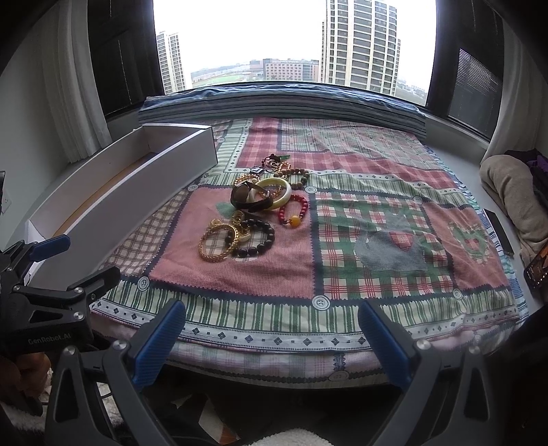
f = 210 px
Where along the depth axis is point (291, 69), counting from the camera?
~67.1 centimeters.

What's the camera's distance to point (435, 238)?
~30.1 centimeters.

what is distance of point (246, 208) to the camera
~36.2 centimeters.

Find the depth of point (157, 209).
~37.9 centimeters.

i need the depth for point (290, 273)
~28.3 centimeters.

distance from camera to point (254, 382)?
~21.4 centimeters.

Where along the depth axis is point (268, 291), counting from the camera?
~26.8 centimeters.

